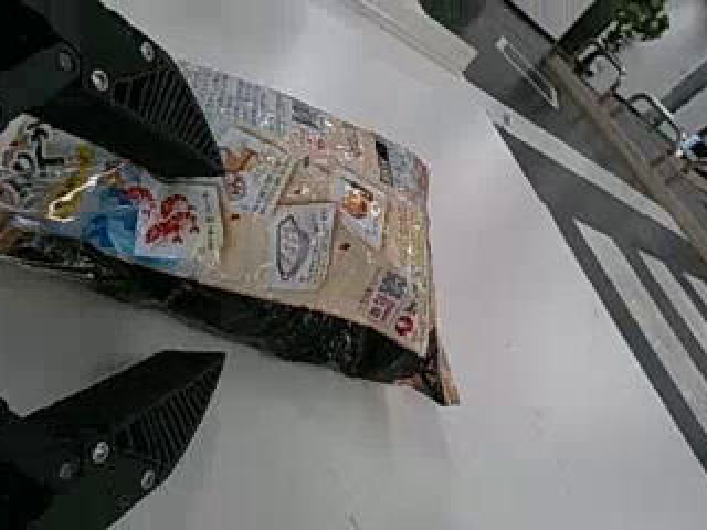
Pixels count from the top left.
<question>What's the distance between pixel column 491, row 129 and pixel column 491, row 25, in cm? Leave out the unit.</question>
<answer>692.5</answer>
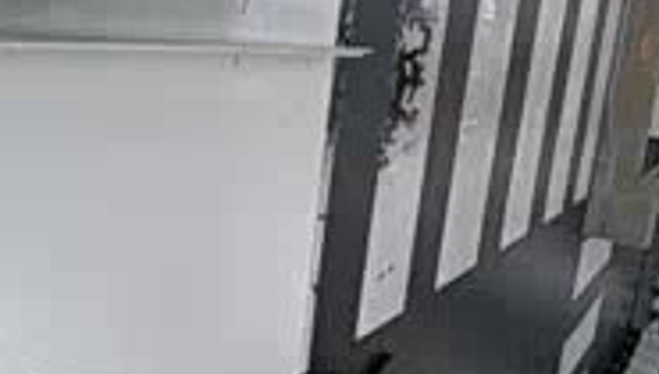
<question>What's the distance between pixel column 493, row 172 and pixel column 514, row 333, in cm? Leave out the unit.</question>
<answer>157.8</answer>
